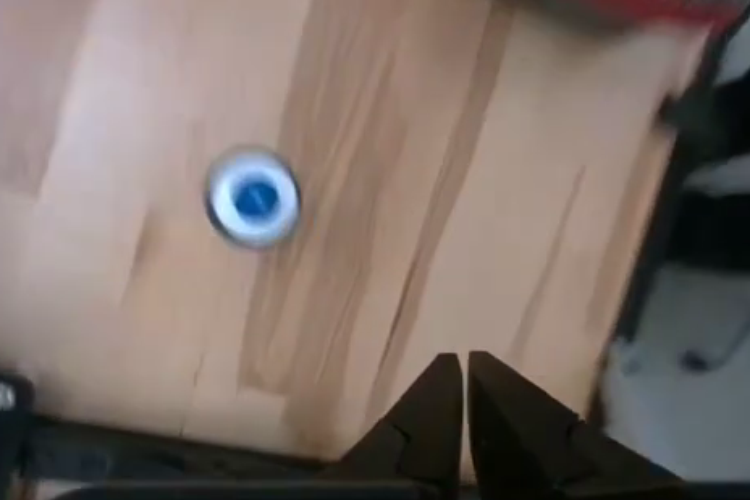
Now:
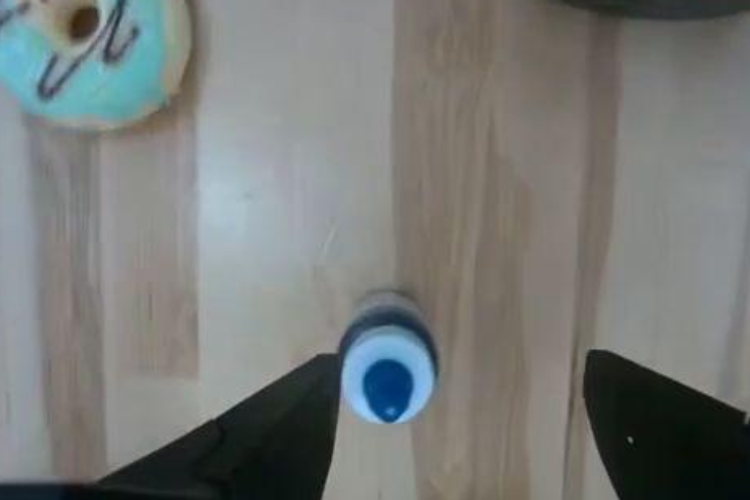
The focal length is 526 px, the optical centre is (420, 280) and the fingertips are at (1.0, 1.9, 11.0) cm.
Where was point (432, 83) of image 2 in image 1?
[349, 4]
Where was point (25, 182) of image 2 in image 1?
out of view
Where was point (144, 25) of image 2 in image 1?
out of view
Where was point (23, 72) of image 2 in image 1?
out of view
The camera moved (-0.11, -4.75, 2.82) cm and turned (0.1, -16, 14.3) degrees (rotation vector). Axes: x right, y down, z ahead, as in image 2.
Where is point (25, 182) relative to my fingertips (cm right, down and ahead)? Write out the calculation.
Match in image 1: out of view, so can't triangulate
Estimated depth ≈ 23.4 cm
Right of the camera ≈ -17.9 cm
Down from the camera ≈ -4.4 cm
From the fingertips = (right, down, depth) - fingertips = (-17.9, -4.4, 23.4) - (1.0, 1.9, 11.0) = (-18.9, -6.3, 12.4) cm
Between the fingers? no
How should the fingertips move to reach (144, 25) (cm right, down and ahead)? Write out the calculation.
Match in image 1: out of view, so can't triangulate
Estimated depth ≈ 20.4 cm
Right of the camera = (x - centre x) * depth / focal length = (144 - 420) * 20.4 / 526 = -10.7 cm
Down from the camera = (y - centre y) * depth / focal length = (25 - 280) * 20.4 / 526 = -9.9 cm
From the fingertips = (right, down, depth) - fingertips = (-10.7, -9.9, 20.4) - (1.0, 1.9, 11.0) = (-11.7, -11.8, 9.4) cm
Between the fingers? no
